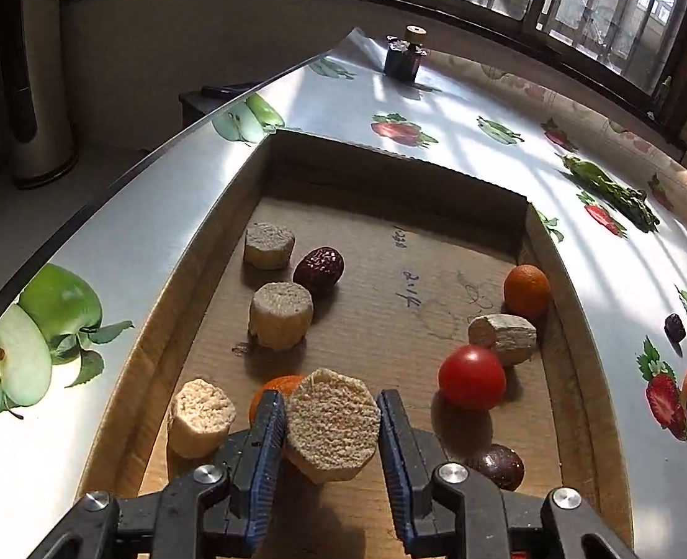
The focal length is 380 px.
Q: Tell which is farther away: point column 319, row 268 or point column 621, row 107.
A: point column 621, row 107
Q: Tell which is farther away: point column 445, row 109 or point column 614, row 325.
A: point column 445, row 109
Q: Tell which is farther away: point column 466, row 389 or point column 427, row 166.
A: point column 427, row 166
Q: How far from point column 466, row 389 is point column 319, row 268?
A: Somewhere around 9.2cm.
